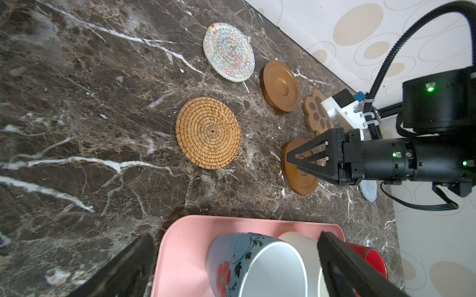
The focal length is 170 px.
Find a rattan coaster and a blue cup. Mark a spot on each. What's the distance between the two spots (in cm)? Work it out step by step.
Rattan coaster: at (207, 127), depth ~ 25.4 cm
Blue cup: at (242, 262), depth ~ 14.5 cm
Gap in the image plane ~ 13.2 cm
Depth gap = 25.4 - 14.5 = 10.9 cm
Straight-line distance = sqrt(gap in the image plane**2 + depth gap**2) = sqrt(13.2**2 + 10.9**2) = 17.1 cm
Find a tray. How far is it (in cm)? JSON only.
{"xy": [181, 279], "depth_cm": 20.1}
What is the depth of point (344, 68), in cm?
54.8
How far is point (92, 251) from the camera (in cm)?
16.8
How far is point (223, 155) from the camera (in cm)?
25.9
